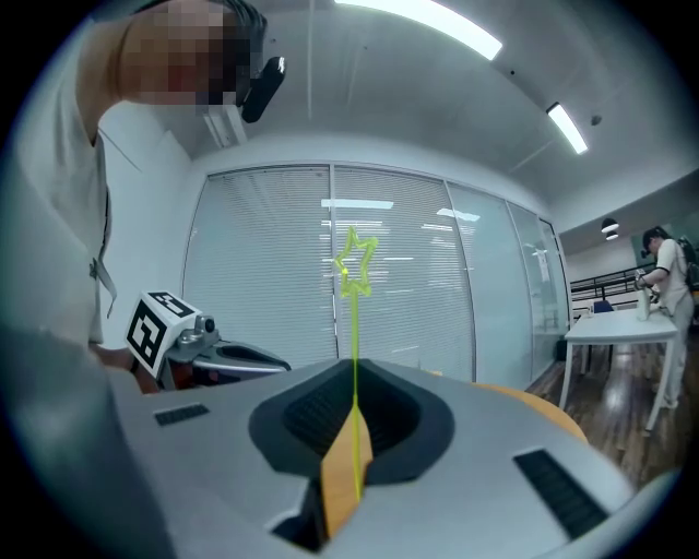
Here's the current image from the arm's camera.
* **viewer distance to pixel [336, 316]:** 100.8 cm
* **pixel [374, 286] range from camera:** 108.6 cm
* **camera range to pixel [339, 316]:** 101.0 cm
* **real distance pixel [339, 316] to pixel [336, 316]:** 1.4 cm
* **camera depth of pixel [464, 365]:** 111.1 cm
* **depth of pixel [312, 213]:** 110.3 cm
